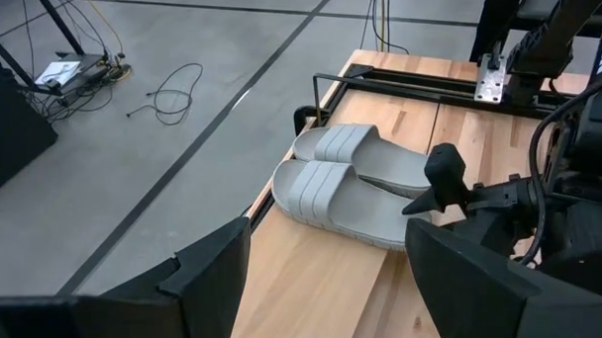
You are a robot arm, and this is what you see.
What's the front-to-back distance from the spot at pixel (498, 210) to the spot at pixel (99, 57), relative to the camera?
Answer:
254.3 cm
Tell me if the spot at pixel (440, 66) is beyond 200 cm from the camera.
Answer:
No
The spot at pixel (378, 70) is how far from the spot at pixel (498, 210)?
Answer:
55.1 cm
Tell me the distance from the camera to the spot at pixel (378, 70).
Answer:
81.5 cm
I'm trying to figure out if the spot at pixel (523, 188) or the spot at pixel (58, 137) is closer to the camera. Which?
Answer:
The spot at pixel (523, 188)
